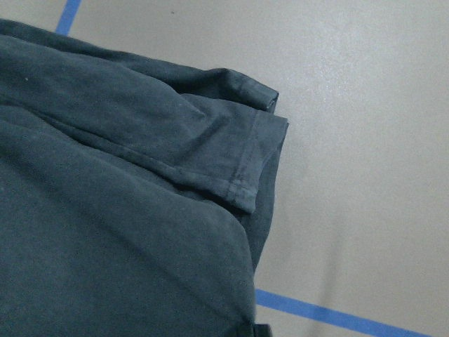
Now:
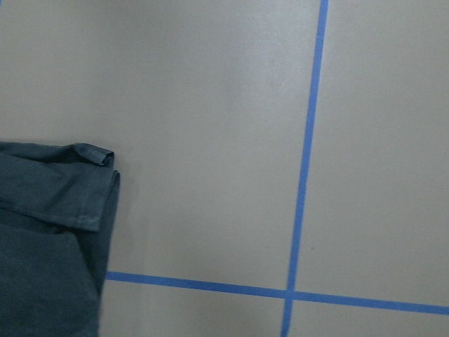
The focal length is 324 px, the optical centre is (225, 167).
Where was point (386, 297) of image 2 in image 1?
out of view
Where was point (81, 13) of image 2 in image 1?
out of view
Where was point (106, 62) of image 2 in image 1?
out of view
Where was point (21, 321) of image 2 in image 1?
out of view
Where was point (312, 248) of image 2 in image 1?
out of view
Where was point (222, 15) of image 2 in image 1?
out of view
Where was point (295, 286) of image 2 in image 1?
out of view
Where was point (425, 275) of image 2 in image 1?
out of view
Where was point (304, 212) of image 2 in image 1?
out of view
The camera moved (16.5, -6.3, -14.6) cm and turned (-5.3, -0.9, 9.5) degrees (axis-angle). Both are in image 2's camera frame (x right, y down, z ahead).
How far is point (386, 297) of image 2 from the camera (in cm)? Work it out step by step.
Same point in image 1: out of view, so can't triangulate
Depth ≈ 38.5 cm
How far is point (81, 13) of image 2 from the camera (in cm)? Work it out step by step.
Same point in image 1: out of view, so can't triangulate
Depth ≈ 39.3 cm
